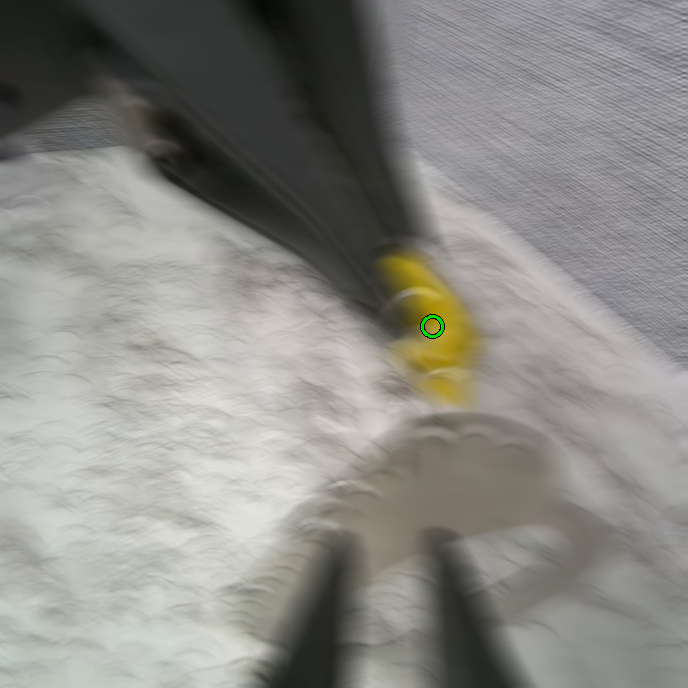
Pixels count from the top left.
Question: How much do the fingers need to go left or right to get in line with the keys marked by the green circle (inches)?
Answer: Right by 0.4 in

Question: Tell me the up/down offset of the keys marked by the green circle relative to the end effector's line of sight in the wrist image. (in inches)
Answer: Up by 1.8 in

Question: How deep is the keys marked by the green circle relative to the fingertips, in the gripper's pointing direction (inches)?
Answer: 0.5 in

